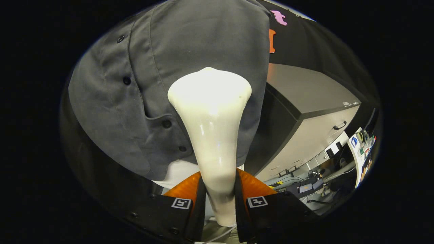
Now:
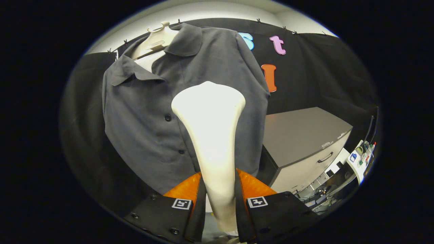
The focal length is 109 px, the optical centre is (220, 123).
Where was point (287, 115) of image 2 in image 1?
[288, 68]
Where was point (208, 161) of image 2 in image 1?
moved
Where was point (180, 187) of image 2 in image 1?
on the gripper
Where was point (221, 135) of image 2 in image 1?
moved
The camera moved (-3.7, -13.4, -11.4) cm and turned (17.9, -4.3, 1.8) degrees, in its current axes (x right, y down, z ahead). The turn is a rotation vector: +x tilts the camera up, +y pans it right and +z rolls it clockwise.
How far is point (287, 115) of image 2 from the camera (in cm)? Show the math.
In image 1: (288, 68)
Lens distortion: too large to triangulate
Estimated depth ≈ 54.8 cm
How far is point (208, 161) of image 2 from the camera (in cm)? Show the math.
In image 1: it moved, so can't triangulate
Estimated depth ≈ 10.7 cm
